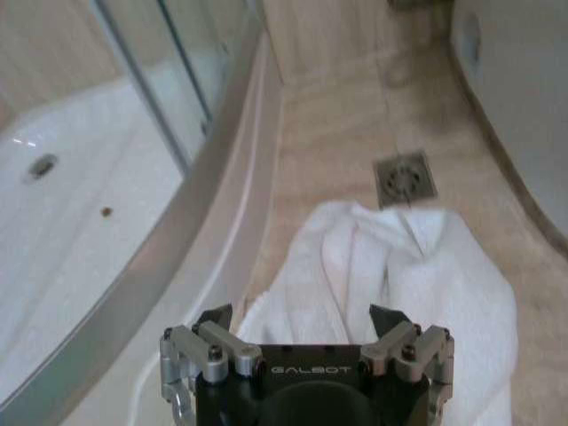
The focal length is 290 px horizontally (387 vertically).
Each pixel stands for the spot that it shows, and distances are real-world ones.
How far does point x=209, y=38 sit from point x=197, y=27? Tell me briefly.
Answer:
Looks like 1.3 inches.
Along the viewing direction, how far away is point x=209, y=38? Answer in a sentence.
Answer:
It's about 19.2 inches away.
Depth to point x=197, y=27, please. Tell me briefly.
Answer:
Around 18.0 inches.
